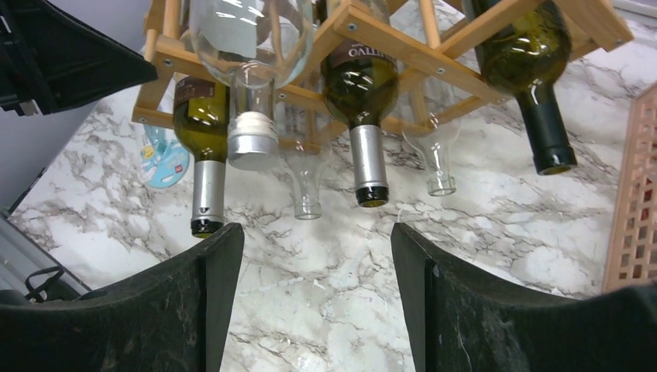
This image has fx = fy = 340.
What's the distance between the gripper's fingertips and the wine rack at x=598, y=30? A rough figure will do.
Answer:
27cm from the fingertips.
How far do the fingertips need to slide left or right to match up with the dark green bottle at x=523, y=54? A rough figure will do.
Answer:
Something like 17cm to the right.
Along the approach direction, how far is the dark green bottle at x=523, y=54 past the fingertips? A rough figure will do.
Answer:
About 19cm, forward only.
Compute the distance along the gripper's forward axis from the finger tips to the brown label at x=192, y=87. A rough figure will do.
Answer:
I'd say 19cm.
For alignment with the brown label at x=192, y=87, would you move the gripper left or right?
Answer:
Easy: left.
